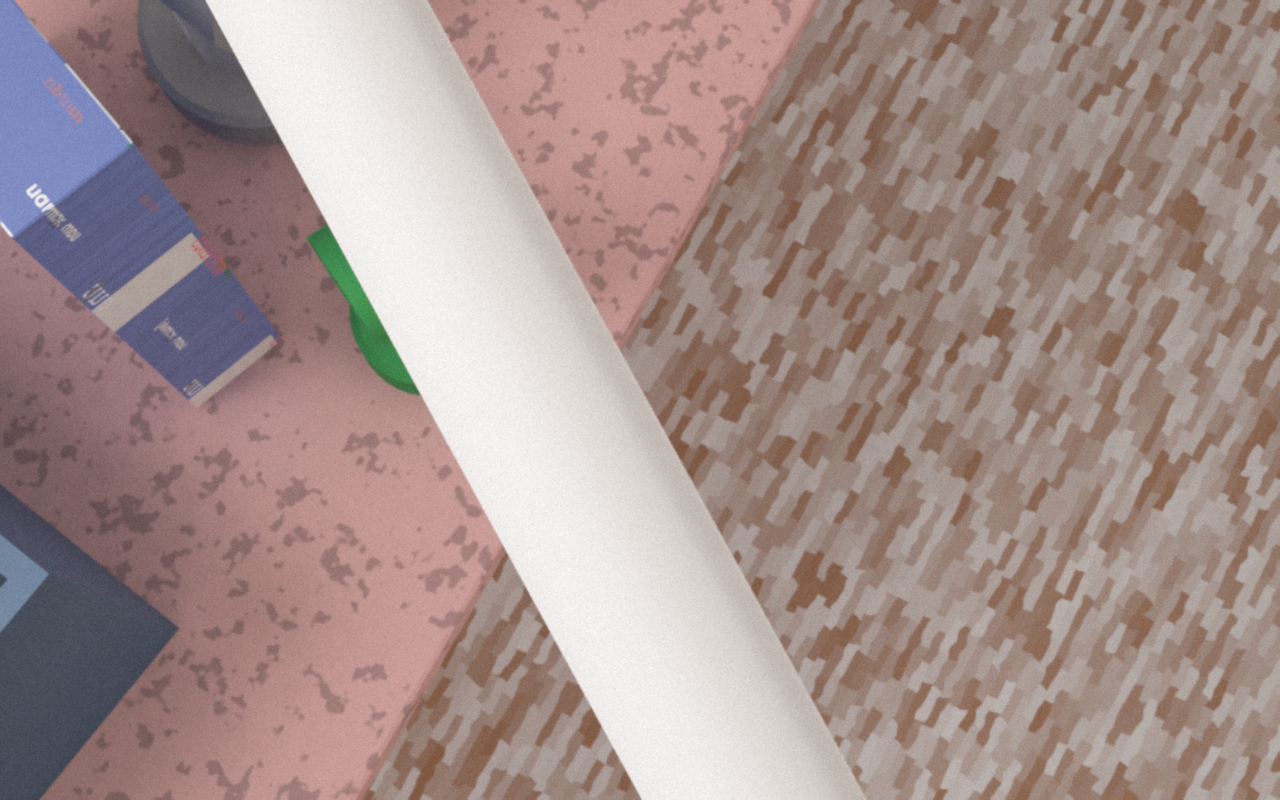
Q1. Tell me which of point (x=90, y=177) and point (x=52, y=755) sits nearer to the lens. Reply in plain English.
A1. Looks like point (x=90, y=177).

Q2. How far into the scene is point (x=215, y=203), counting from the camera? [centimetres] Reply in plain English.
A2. About 103.3 centimetres from the camera.

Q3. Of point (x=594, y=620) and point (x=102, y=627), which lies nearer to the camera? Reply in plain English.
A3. Point (x=594, y=620) is nearer the lens.

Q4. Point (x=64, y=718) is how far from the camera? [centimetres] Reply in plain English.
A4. The depth is 92.3 centimetres.

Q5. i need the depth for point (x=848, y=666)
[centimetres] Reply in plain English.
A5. Somewhere near 165.7 centimetres.

